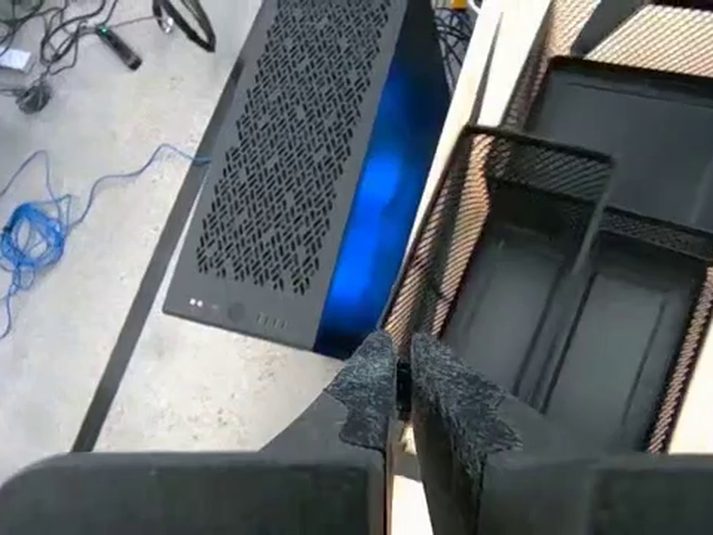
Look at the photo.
pixel <239, 428> camera distance	119.5 centimetres
depth at pixel <69, 300>	146.9 centimetres
pixel <239, 428> / pixel <272, 23> distance	91.4 centimetres
front-most of pixel <272, 23>, pixel <588, 110>	pixel <588, 110>
distant one of pixel <551, 388>, pixel <2, 292>	pixel <2, 292>
pixel <55, 349> camera depth	143.5 centimetres
